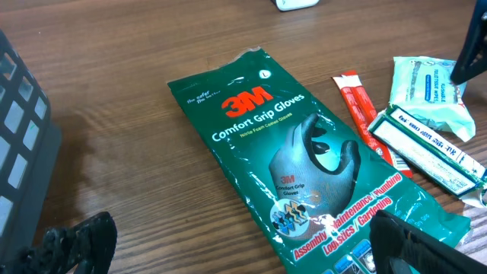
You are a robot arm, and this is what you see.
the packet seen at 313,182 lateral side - right
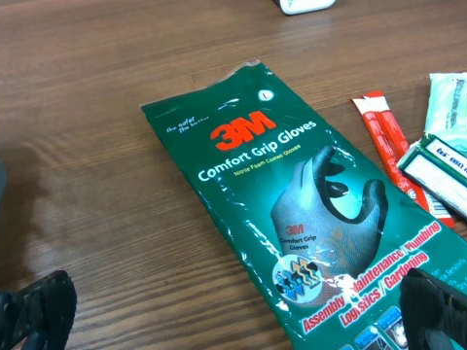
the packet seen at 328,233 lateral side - right
